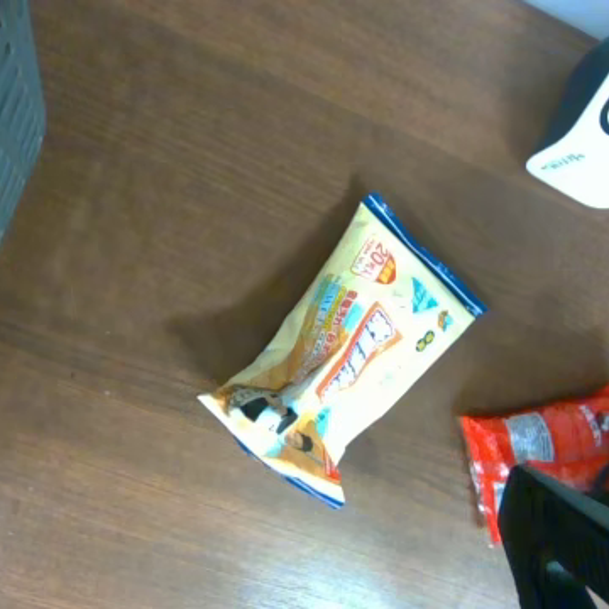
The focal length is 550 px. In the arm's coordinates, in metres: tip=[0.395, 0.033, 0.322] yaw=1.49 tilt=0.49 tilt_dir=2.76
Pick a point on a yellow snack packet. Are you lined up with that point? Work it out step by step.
Yellow snack packet: at (386, 310)
Going straight down, the gripper lands at: (166, 353)
Error right in the picture ~ 0.163 m
Error up in the picture ~ 0.036 m
Picture right, in the arm's axes = (cos(yaw), sin(yaw)) = (cos(1.49), sin(1.49)) = (0.081, 0.997)
Picture up, in the arm's axes = (-sin(yaw), cos(yaw)) = (-0.997, 0.081)
Move = error right * picture right + error up * picture up = 0.163 * (0.081, 0.997) + 0.036 * (-0.997, 0.081) = (-0.023, 0.165) m
Target = tip + move = (0.395, 0.033) + (-0.023, 0.165) = (0.372, 0.198) m
Distance to move = sqrt((-0.023)**2 + 0.165**2) = 0.167 m
Lined up (within 0.02 m)? 0.167 >= 0.02, so no
